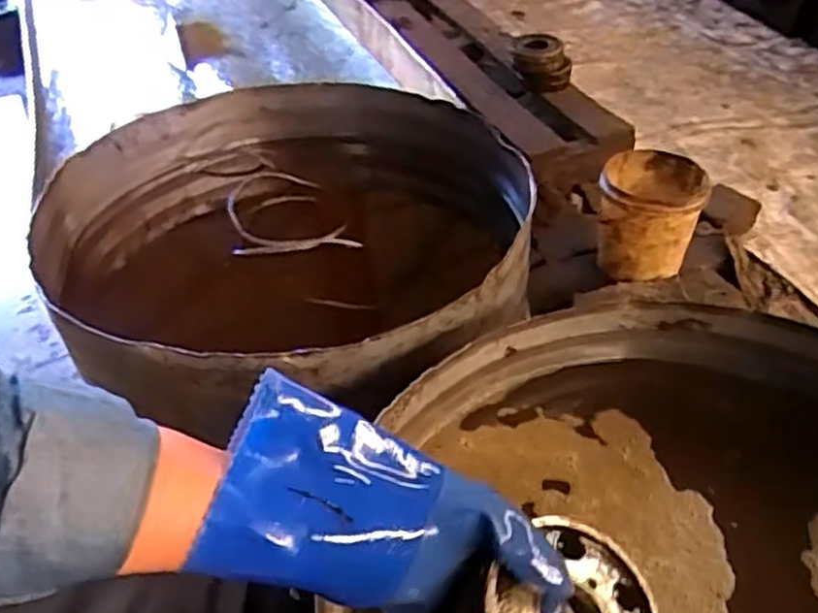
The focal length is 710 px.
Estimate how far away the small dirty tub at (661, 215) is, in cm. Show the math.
Edges: (651, 148), (651, 280)
Actual span ≈ 18.8 cm
Span in pixels = 280 - 148 = 132 px
Distance = focal length · actual span / span in pixels = 710 · 18.8 / 132 = 101.1 cm
